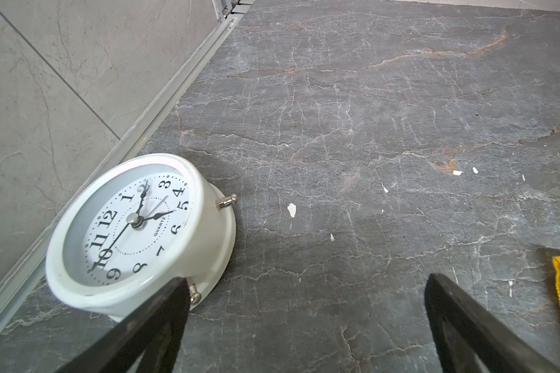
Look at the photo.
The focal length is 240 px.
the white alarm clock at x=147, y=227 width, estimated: 9.1 centimetres
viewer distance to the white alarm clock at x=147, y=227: 13.5 centimetres
